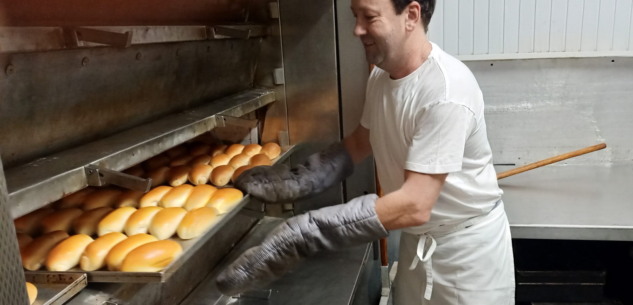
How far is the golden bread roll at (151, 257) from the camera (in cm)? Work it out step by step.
Opposite edges: (123, 260), (181, 253)
True size ≈ 13.0 cm
Size in the image = √((181 - 123)² + (260 - 253)²) = 58 px
Focal length ≈ 450 px
Distance = focal length × true size / size in the image = 450 × 13.0 / 58 = 100.9 cm
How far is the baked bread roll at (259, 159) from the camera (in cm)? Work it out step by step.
Opposite edges: (249, 162), (270, 160)
True size ≈ 8.0 cm
Size in the image = √((270 - 249)² + (162 - 160)²) = 21 px
Distance = focal length × true size / size in the image = 450 × 8.0 / 21 = 171.4 cm
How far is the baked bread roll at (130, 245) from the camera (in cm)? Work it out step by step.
Opposite edges: (108, 269), (150, 235)
True size ≈ 12.2 cm
Size in the image = √((150 - 108)² + (269 - 235)²) = 54 px
Distance = focal length × true size / size in the image = 450 × 12.2 / 54 = 101.7 cm
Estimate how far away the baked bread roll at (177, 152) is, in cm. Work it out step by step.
Opposite edges: (167, 155), (186, 147)
True size ≈ 8.0 cm
Size in the image = √((186 - 167)² + (155 - 147)²) = 21 px
Distance = focal length × true size / size in the image = 450 × 8.0 / 21 = 171.4 cm
